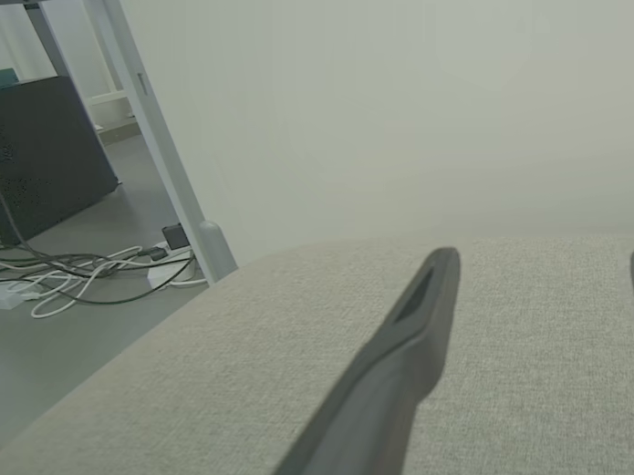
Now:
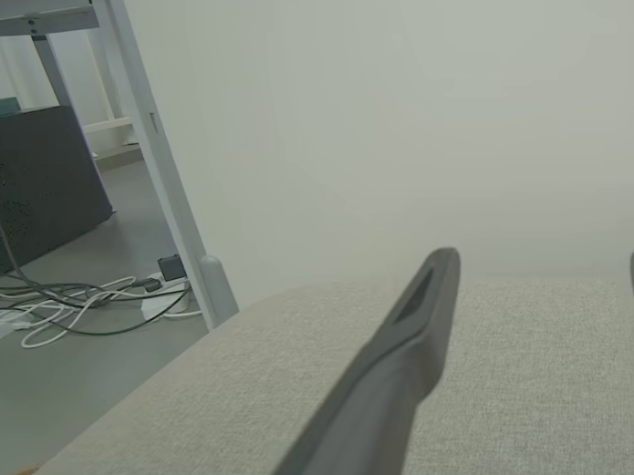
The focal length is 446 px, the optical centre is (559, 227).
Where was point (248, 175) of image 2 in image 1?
[242, 137]
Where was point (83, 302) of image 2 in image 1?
[90, 272]
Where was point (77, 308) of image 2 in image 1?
[85, 278]
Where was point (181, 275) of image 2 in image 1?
[185, 244]
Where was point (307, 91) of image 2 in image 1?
[297, 45]
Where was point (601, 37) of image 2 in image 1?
out of view
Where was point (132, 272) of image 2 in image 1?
[139, 241]
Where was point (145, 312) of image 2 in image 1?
[151, 280]
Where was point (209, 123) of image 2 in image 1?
[198, 83]
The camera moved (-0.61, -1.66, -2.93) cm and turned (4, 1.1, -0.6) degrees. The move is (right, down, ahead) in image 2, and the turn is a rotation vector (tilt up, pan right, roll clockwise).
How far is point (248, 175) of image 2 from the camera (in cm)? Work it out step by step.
Match in image 1: (242, 137)
Lens distortion: too large to triangulate
Estimated depth ≈ 78.8 cm
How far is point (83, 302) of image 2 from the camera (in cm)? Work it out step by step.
Match in image 1: (90, 272)
Lens distortion: too large to triangulate
Estimated depth ≈ 113.3 cm
